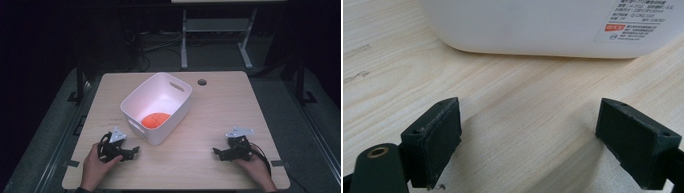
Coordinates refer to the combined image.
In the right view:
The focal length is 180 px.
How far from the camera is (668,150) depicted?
0.068 meters

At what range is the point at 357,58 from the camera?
152mm

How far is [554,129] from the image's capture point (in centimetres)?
12.7

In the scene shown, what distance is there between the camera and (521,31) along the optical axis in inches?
4.81

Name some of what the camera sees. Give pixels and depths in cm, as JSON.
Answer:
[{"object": "label", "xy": [635, 19], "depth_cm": 11.3}]

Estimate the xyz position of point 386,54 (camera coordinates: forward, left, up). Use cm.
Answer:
(15.4, 11.3, 3.8)

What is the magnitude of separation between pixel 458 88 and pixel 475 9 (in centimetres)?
6.1

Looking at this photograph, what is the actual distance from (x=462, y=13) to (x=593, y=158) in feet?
0.428

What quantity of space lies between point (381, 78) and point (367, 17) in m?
0.083

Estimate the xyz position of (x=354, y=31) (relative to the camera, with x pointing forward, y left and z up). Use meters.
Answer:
(0.166, 0.152, 0.062)

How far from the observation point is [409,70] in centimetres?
14.7

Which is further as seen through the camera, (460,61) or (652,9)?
(460,61)

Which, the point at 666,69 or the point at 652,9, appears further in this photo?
the point at 666,69

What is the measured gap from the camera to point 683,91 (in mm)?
144

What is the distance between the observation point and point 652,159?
70 mm

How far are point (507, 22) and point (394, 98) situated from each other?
104 mm

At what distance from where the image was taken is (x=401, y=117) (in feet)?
0.423
